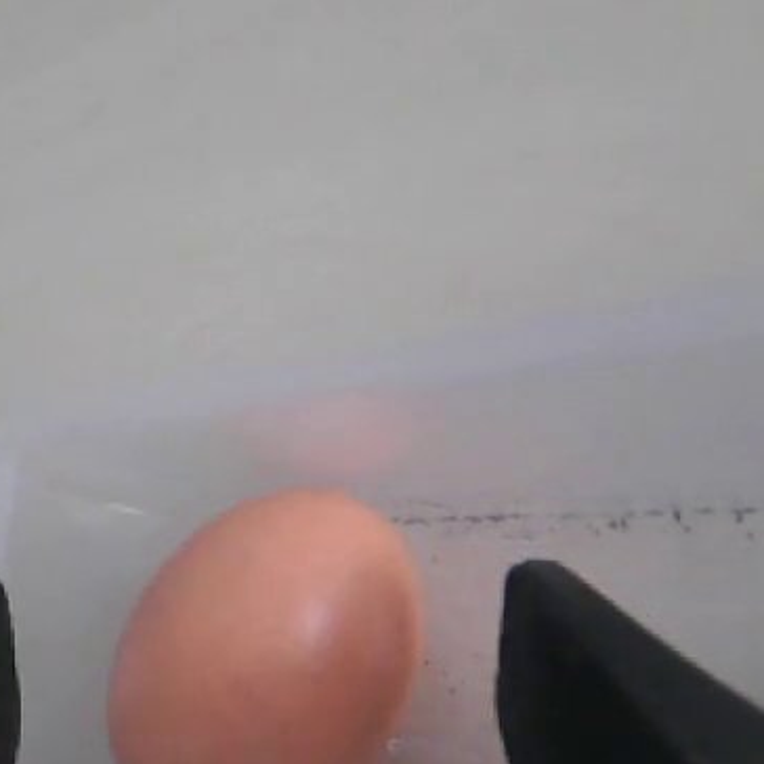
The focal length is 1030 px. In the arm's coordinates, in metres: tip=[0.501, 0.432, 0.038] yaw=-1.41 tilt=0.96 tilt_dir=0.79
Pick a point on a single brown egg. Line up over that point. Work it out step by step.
Single brown egg: at (265, 662)
Where the gripper would land: (404, 669)
Gap right in the image ≈ -0.015 m
Gap up in the image ≈ 0.000 m
Image right, in the arm's axes = (cos(yaw), sin(yaw)) = (cos(-1.41), sin(-1.41)) = (0.160, -0.987)
Image up, in the arm's axes = (-sin(yaw), cos(yaw)) = (0.987, 0.160)
Move = gap right · image right + gap up · image up = -0.015 · (0.160, -0.987) + 0.000 · (0.987, 0.160) = (-0.002, 0.015) m
Target = tip + move = (0.501, 0.432) + (-0.002, 0.015) = (0.499, 0.447) m
Distance to move = √((-0.002)² + 0.015²) = 0.015 m
Lined up already (within 0.02 m)? 0.015 < 0.02, so yes
